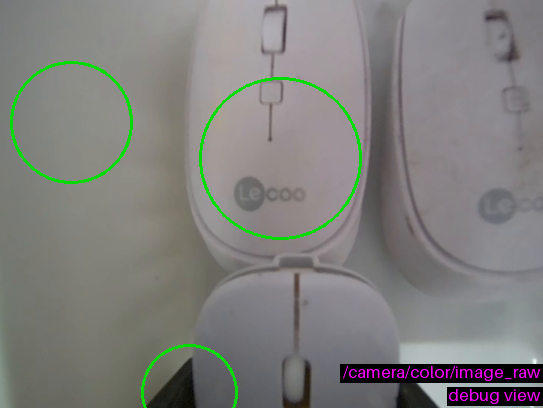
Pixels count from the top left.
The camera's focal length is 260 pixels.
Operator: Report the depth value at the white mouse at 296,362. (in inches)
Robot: 2.6 inches.
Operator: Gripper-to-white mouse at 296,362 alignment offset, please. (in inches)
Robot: 0.0 inches to the right; 1.1 inches up.
